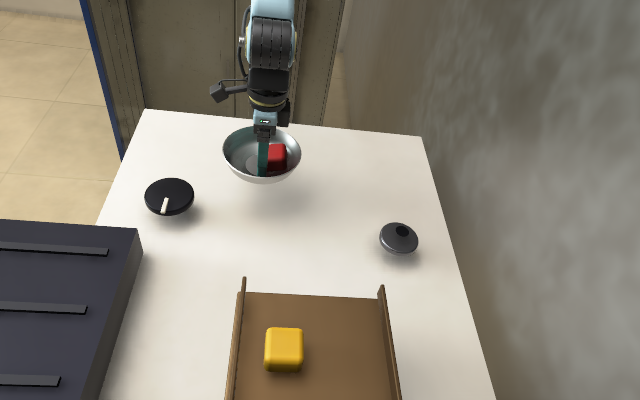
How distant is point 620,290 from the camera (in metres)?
0.55

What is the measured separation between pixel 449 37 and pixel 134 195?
90.2 cm

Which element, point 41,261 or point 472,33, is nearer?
point 41,261

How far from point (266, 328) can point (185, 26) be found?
1.31 meters

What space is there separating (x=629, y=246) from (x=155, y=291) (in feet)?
2.30

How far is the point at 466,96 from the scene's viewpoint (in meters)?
1.05

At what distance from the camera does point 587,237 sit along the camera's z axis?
618 millimetres

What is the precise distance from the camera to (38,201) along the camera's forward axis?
1.86 meters

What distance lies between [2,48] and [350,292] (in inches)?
111.60

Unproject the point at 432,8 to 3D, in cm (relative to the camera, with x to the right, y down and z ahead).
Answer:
(34.7, -59.0, 133.2)

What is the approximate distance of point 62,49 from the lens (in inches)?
104.02

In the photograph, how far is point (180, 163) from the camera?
0.94 m

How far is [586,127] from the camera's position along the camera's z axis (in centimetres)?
63.7

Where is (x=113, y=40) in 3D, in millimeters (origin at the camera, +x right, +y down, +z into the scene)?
(-659, -509, 1380)

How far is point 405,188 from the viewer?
0.99 meters

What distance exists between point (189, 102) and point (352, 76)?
46.71 inches

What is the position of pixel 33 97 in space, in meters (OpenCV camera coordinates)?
(-1.528, -0.547, 2.306)

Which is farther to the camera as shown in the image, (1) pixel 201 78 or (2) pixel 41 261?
(1) pixel 201 78

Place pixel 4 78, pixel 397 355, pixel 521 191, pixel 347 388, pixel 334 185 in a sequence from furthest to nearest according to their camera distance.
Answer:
pixel 4 78 > pixel 334 185 > pixel 521 191 > pixel 397 355 > pixel 347 388

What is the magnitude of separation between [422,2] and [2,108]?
212.3cm

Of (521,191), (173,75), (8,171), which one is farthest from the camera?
(8,171)

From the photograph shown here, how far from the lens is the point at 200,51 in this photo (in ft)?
5.32

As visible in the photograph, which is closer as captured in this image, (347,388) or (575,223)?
(347,388)
